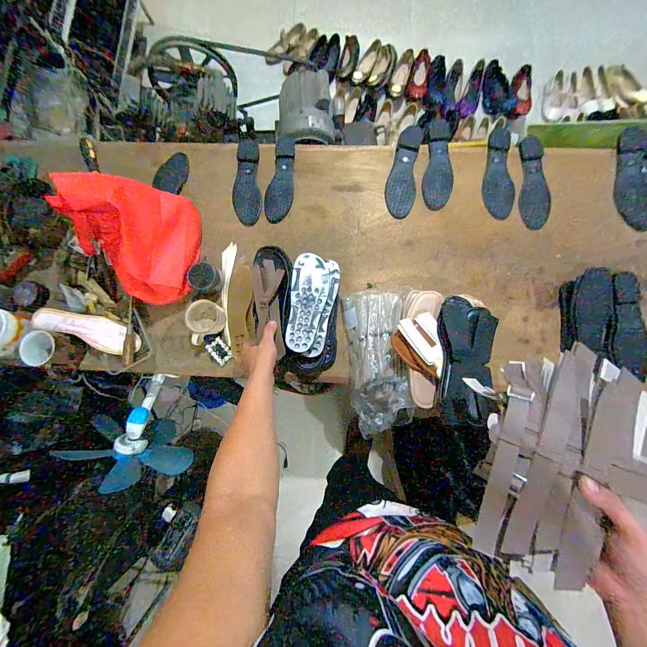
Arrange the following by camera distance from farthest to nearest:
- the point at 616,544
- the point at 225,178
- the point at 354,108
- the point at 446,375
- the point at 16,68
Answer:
1. the point at 354,108
2. the point at 16,68
3. the point at 225,178
4. the point at 446,375
5. the point at 616,544

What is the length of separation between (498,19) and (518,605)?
7.733ft

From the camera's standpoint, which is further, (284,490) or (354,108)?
(354,108)

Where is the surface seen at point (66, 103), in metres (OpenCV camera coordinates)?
(-0.941, -0.805, 1.145)

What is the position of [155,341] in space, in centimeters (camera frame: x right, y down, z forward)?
(-43.1, 4.6, 80.3)

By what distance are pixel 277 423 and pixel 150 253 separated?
933 millimetres

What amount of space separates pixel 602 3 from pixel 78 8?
7.707 ft

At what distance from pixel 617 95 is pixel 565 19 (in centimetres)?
43.5

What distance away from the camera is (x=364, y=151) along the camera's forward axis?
86.5 cm

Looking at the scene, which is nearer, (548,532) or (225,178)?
(548,532)

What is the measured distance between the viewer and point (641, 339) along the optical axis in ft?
2.370

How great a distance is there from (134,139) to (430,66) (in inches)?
57.07

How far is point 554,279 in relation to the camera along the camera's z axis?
0.786 meters

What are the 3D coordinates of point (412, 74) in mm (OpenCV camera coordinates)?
(439, -1233, 1548)

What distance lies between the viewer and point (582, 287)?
78.5 cm

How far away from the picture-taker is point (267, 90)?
5.714ft

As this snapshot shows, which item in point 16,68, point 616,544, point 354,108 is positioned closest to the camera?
point 616,544

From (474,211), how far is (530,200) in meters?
0.151

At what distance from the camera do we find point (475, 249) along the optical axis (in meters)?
0.809

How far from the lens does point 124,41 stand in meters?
1.472

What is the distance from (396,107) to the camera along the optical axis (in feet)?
5.000

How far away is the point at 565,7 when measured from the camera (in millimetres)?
1461

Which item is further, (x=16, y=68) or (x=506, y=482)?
(x=16, y=68)
